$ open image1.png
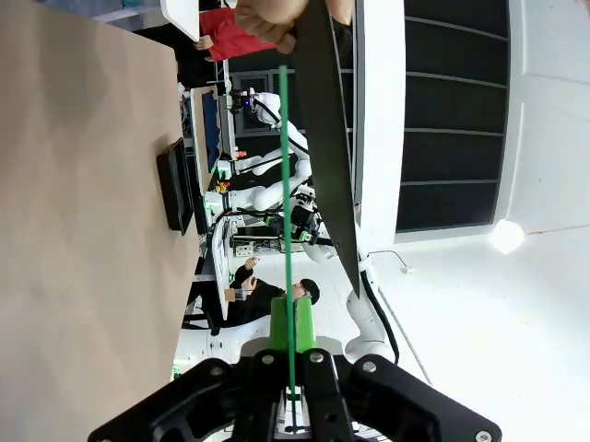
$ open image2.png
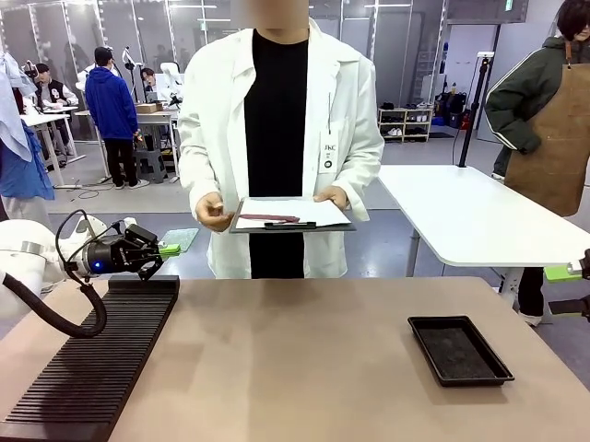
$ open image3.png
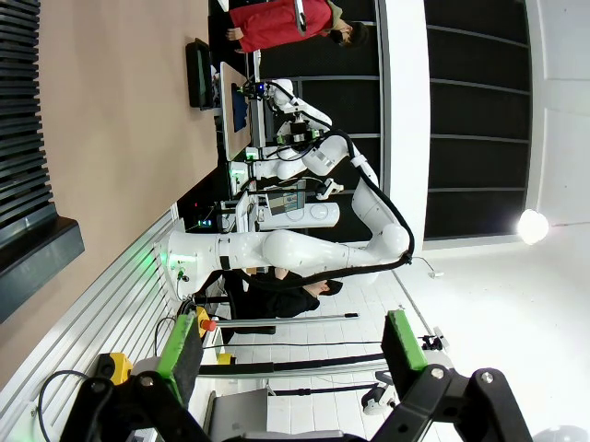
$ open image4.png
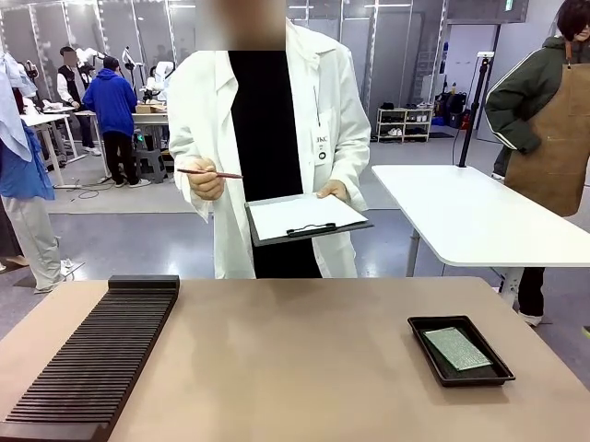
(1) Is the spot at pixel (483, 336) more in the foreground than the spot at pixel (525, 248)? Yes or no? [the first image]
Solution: Yes
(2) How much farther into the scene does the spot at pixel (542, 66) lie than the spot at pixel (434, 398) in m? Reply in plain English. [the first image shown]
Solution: 3.71 m, approximately.
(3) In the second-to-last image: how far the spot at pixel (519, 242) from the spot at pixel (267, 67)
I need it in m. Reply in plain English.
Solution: About 5.32 m.
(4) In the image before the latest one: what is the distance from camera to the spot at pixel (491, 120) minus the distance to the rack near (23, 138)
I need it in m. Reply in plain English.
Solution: The spot at pixel (491, 120) sits 4.49 m further back.
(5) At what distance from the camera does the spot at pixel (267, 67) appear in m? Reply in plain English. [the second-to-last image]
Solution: 4.42 m, roughly.
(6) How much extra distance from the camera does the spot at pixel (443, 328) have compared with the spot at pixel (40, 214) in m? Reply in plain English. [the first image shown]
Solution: The gap is 3.53 m.
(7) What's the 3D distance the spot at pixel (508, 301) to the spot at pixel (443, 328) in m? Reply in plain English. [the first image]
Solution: roughly 1.20 m
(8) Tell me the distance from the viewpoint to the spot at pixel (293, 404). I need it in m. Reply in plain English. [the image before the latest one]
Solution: It's roughly 3.03 m from the lens.
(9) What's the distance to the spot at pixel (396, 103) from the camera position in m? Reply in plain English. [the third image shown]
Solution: 4.46 m, roughly.
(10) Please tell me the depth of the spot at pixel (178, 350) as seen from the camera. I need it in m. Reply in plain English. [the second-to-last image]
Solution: Its depth is about 0.12 m.
